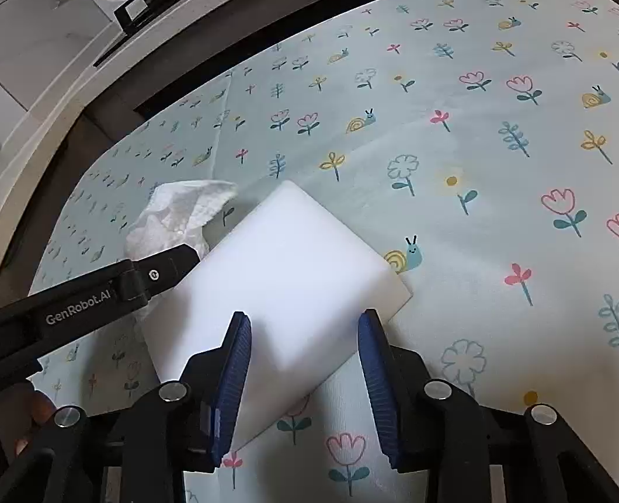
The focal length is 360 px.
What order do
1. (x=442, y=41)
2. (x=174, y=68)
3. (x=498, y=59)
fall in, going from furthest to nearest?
(x=174, y=68) > (x=442, y=41) > (x=498, y=59)

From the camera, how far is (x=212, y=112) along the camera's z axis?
31.4 cm

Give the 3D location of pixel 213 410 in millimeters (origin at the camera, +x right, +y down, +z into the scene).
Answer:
(-22, 36, 75)

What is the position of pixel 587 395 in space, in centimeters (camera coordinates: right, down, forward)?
(8.9, 4.8, 8.4)

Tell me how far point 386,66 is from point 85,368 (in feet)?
0.991

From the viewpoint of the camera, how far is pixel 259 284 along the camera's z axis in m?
0.136

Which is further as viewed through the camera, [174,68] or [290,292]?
[174,68]

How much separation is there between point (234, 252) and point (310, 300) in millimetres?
43

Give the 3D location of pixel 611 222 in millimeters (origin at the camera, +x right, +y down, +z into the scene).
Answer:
(117, -10, 104)

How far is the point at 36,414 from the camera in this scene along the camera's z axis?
0.106 metres

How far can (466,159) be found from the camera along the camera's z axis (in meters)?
0.153

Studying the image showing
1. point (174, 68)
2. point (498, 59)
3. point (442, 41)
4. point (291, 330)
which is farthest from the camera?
point (174, 68)

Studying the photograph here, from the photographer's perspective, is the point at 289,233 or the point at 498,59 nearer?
the point at 289,233

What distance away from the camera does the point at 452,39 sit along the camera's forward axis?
0.204 metres

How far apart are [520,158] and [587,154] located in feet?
0.111

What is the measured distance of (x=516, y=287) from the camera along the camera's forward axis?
4.53 inches

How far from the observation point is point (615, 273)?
0.314ft

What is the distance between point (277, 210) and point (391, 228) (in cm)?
5.0

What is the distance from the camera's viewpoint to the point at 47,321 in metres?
0.097

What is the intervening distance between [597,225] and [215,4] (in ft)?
2.042

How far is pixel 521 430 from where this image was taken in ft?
0.218

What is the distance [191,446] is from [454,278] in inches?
4.18

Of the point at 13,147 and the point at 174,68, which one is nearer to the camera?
the point at 174,68
